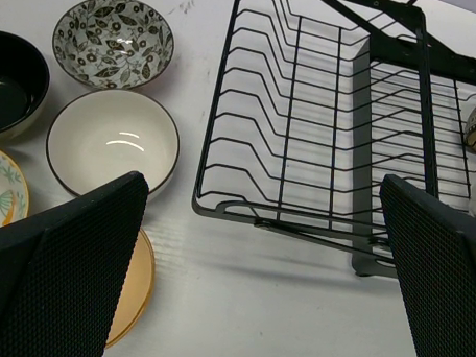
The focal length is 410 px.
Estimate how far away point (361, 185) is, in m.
0.468
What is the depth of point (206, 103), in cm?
47.9
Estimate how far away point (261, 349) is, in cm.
38.4
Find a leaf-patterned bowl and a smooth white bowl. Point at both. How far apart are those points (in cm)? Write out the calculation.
Leaf-patterned bowl: at (111, 42), depth ≈ 46.5 cm
Smooth white bowl: at (111, 133), depth ≈ 41.2 cm
Difference in the image plane ≈ 10.6 cm
Depth difference = 46.5 - 41.2 = 5.3 cm
Straight-line distance = √(difference in the image plane² + depth difference²) = √(10.6² + 5.3²) = 11.9 cm
